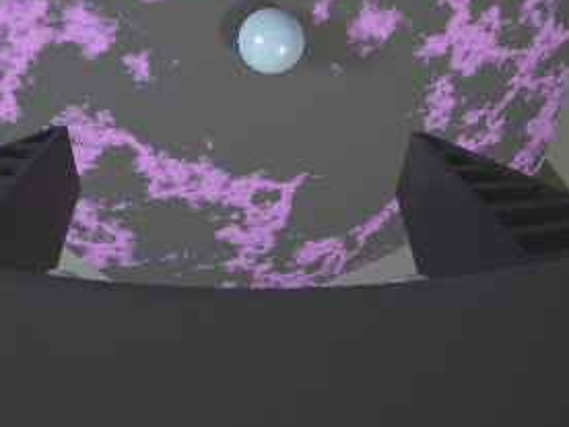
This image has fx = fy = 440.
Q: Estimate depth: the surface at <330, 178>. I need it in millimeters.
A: Around 597 millimeters
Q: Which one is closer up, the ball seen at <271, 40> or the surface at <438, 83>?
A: The ball seen at <271, 40>
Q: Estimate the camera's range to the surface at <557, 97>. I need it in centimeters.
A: Around 64.7 centimeters
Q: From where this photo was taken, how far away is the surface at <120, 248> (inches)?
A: Around 23.1 inches
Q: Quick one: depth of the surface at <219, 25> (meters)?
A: Around 0.356 meters
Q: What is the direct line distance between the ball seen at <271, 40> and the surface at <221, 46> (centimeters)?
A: Around 6.8 centimeters
